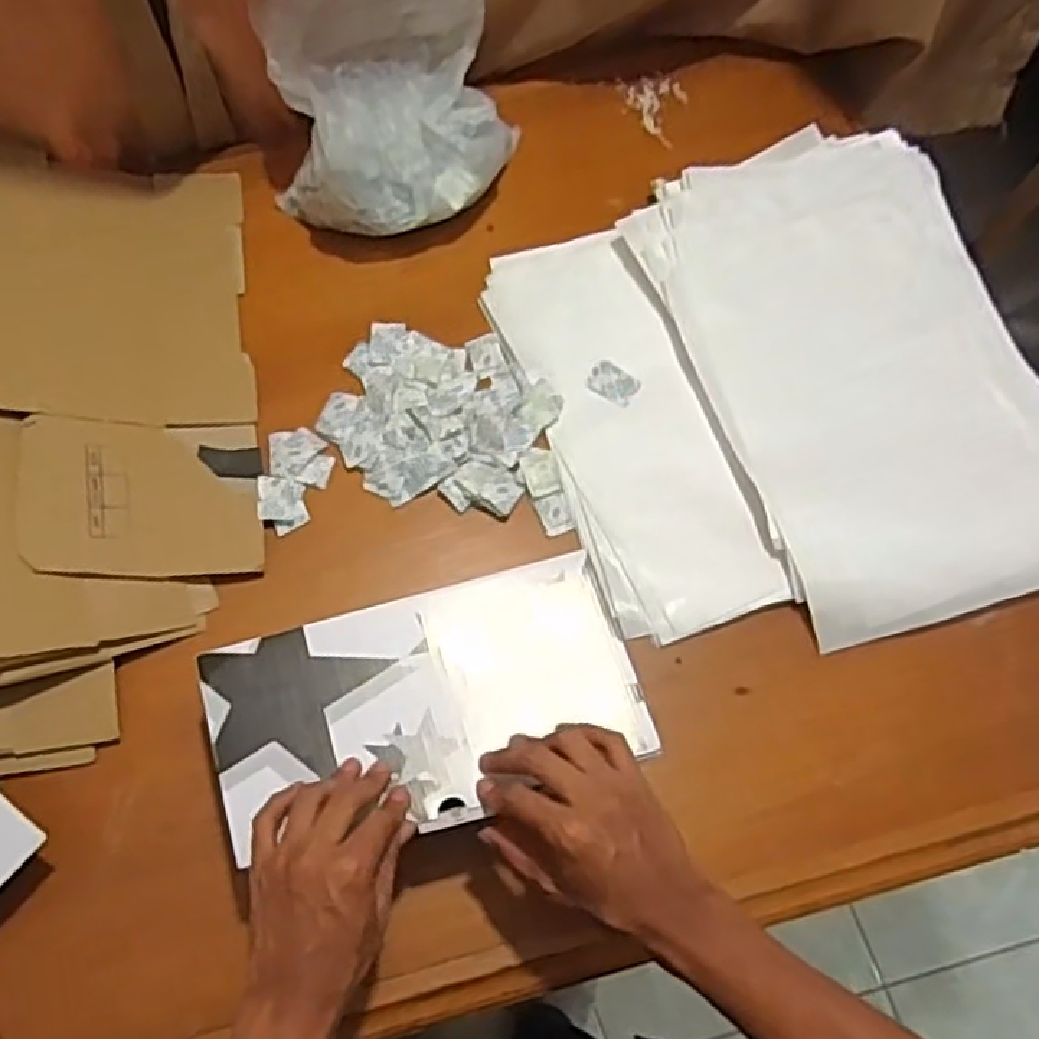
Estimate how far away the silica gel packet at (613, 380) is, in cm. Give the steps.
Edge pixels: (591, 368), (636, 395)
Actual size: about 4.4 cm
Size in pixels = sqrt((636 - 591)^2 + (395 - 368)^2) = 52 px
Focal length: about 940 px
Depth = focal length * actual size / size in pixels = 940 * 4.4 / 52 = 79.5 cm
